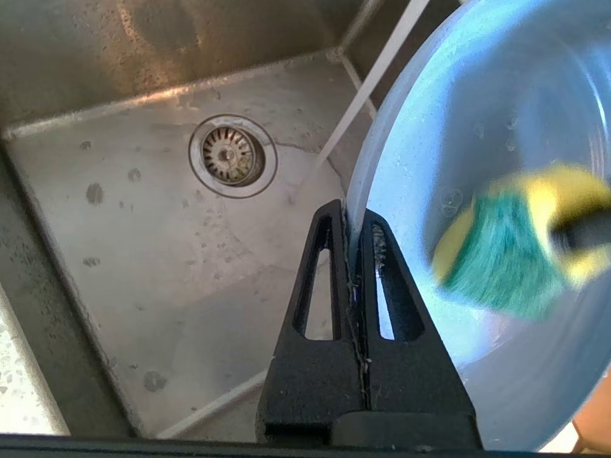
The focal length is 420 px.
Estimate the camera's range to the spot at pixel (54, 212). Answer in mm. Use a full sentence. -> The depth of the spot at pixel (54, 212) is 447 mm.
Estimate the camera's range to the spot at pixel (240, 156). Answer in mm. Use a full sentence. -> The depth of the spot at pixel (240, 156) is 549 mm.
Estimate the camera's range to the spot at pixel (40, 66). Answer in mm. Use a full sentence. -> The depth of the spot at pixel (40, 66) is 397 mm.
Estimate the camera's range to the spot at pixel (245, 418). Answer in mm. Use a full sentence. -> The depth of the spot at pixel (245, 418) is 431 mm.
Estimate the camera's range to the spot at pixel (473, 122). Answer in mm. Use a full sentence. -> The depth of the spot at pixel (473, 122) is 182 mm.
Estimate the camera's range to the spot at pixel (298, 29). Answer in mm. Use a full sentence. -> The depth of the spot at pixel (298, 29) is 559 mm.
